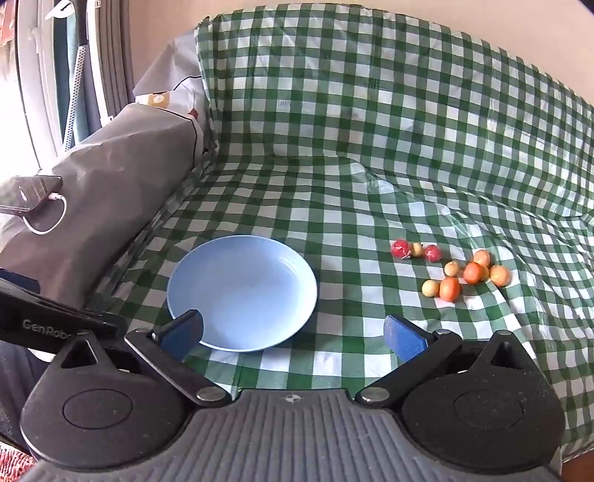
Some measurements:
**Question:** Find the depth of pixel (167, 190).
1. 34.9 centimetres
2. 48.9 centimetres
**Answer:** 2.

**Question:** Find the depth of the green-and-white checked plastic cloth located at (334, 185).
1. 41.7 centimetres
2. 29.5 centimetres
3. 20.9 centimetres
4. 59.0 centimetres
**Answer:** 4.

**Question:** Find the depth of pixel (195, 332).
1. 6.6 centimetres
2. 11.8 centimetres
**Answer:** 2.

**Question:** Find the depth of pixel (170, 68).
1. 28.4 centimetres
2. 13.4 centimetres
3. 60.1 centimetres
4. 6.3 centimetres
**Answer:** 3.

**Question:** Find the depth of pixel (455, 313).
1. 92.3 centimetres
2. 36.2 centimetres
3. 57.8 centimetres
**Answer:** 2.

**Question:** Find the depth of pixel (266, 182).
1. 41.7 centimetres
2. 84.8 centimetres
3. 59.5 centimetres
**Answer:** 3.

